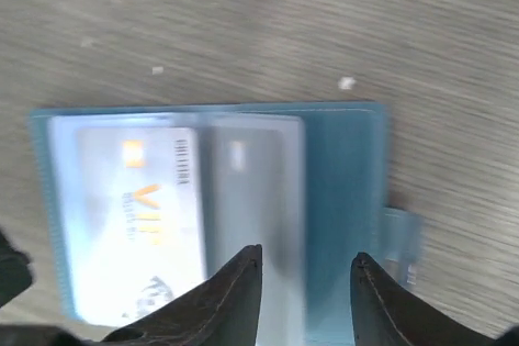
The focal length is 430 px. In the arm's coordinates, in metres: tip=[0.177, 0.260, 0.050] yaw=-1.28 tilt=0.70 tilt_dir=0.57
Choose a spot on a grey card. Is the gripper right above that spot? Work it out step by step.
Grey card: pixel (258, 220)
Going straight down, the gripper lands at: (322, 237)
Offset right in the picture: about -0.026 m
Offset up in the picture: about 0.008 m
Picture right, in the arm's axes = (cos(yaw), sin(yaw)) = (cos(-1.28), sin(-1.28)) = (0.287, -0.958)
Picture up, in the arm's axes = (-sin(yaw), cos(yaw)) = (0.958, 0.287)
Move = offset right * picture right + offset up * picture up = -0.026 * (0.287, -0.958) + 0.008 * (0.958, 0.287) = (0.000, 0.027) m
Goal = tip + move = (0.177, 0.260) + (0.000, 0.027) = (0.177, 0.287) m
Length of the move = sqrt(0.000^2 + 0.027^2) = 0.027 m
Lined up (within 0.02 m)? 0.027 >= 0.02, so no
